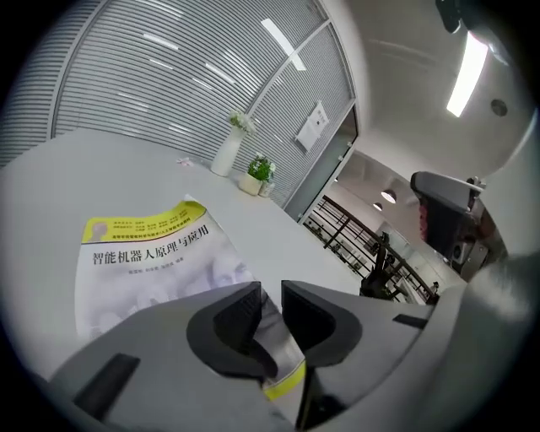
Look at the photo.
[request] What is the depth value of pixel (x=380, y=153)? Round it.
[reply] 1.9 m
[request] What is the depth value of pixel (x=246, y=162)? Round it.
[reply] 1.0 m
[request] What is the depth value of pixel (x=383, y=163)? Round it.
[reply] 1.9 m
